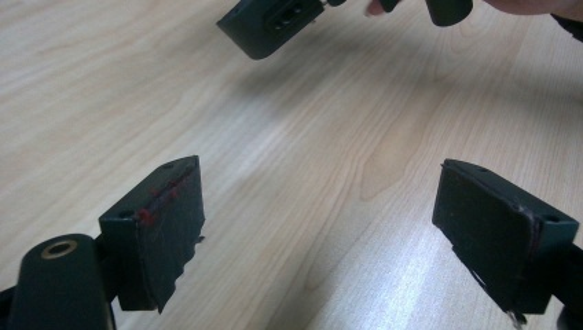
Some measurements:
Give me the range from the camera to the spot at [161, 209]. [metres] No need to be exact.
I'd estimate 0.07 m.
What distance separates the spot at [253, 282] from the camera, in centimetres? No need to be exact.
The camera is 14 cm from the spot at [253, 282].
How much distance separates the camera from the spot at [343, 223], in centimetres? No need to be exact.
16 cm or so.
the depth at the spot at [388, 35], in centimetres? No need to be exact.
That's 25 cm.
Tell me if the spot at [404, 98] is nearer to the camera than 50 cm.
yes
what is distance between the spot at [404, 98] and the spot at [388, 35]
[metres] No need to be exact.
Around 0.07 m, point to point.
